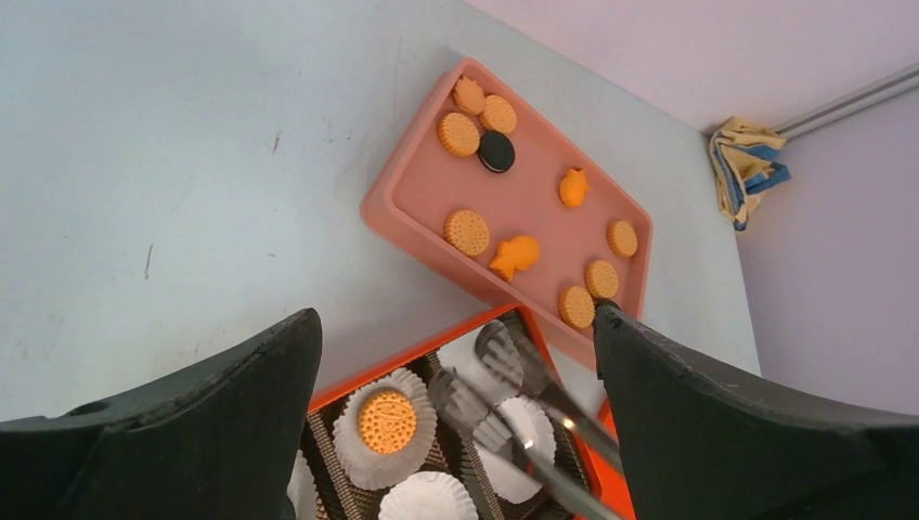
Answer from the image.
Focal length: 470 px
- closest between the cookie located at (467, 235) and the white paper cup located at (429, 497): The white paper cup.
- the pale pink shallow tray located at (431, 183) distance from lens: 46 cm.
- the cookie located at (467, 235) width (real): 5 cm.
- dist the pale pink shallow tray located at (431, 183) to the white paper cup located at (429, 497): 28 cm.
